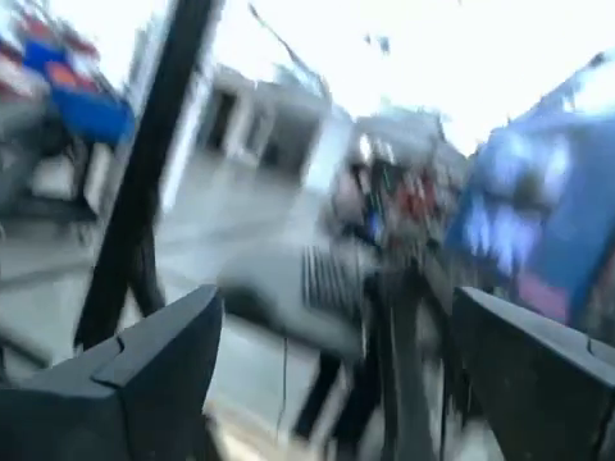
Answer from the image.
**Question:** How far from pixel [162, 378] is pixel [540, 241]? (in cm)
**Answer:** roughly 84.8 centimetres

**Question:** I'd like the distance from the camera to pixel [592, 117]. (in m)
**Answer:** roughly 0.767 metres

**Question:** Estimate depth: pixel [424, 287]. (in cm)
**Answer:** roughly 47.0 centimetres

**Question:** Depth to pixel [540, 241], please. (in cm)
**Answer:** roughly 78.3 centimetres

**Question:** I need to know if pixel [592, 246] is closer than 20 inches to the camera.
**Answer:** no

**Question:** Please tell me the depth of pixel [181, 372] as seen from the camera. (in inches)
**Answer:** roughly 3.1 inches

